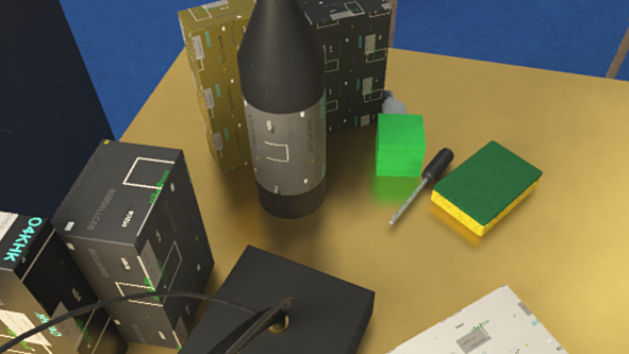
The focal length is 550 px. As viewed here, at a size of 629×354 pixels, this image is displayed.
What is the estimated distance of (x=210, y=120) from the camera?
0.574m

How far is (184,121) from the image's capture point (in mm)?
695

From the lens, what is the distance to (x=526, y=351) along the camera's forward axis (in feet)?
1.496

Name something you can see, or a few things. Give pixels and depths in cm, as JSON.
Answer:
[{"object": "screwdriver", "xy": [428, 177], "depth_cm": 60.6}, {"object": "box", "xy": [138, 238], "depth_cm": 37.7}, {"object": "cube", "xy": [399, 145], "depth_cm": 58.9}]

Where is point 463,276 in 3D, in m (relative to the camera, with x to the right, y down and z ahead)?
(0.148, 0.099, 0.536)

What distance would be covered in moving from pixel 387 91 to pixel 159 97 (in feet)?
0.980

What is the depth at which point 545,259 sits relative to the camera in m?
0.547

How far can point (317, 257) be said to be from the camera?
556 mm

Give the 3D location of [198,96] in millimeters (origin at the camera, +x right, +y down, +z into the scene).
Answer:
(-122, -85, 584)

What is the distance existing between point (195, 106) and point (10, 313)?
0.383 metres

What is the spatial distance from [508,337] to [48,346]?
14.45 inches

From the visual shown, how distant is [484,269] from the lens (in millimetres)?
541

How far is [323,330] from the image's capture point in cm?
45.6

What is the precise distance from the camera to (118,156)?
1.403ft
